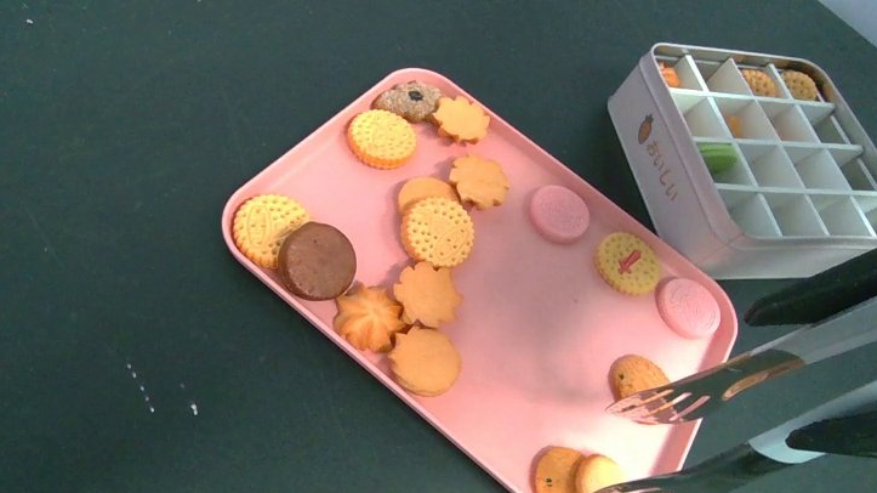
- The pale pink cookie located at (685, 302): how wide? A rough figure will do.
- Approximately 5 centimeters
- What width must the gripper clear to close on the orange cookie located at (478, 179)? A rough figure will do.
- Approximately 4 centimeters
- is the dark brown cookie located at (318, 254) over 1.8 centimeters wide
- Yep
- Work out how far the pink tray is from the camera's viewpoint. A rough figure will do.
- Approximately 33 centimeters
